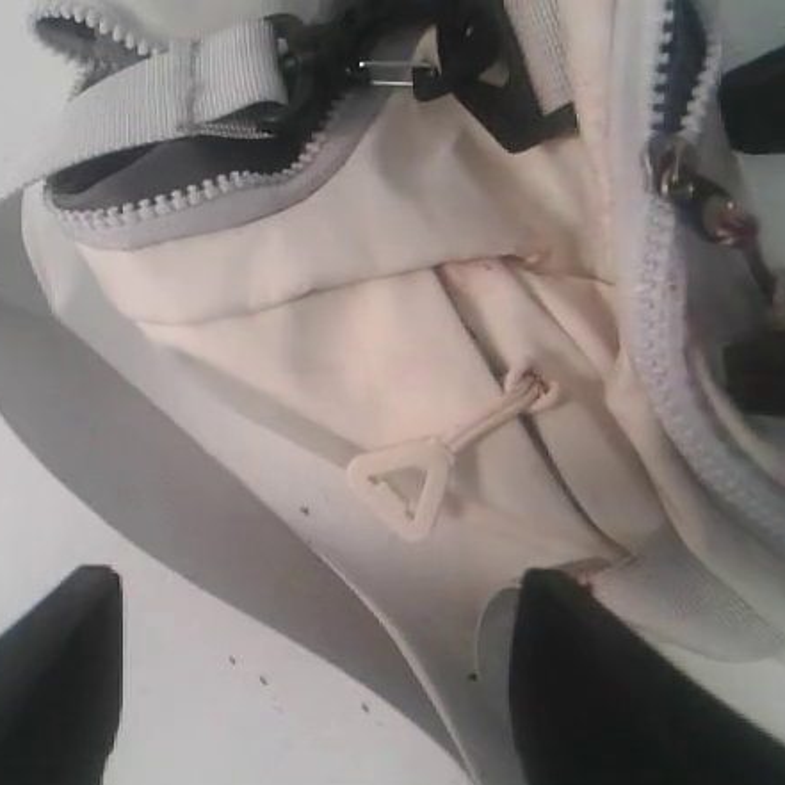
(1) If this shot were printed on clear film and looked at from the back, would the black clip at (460, 72) appear on the left or right of the grey webbing strap at (139, 463)? Answer in JSON.
Solution: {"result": "left"}
(2) If the image were mirrored left to right before planning, on which side, left or right, would the grey webbing strap at (139, 463) appear? Answer in JSON.
Solution: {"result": "right"}
(3) Zoomed in at the top of this image and scrolling down, which of the black clip at (460, 72) or the grey webbing strap at (139, 463) comes into view first? Answer in JSON.
Solution: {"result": "the black clip"}
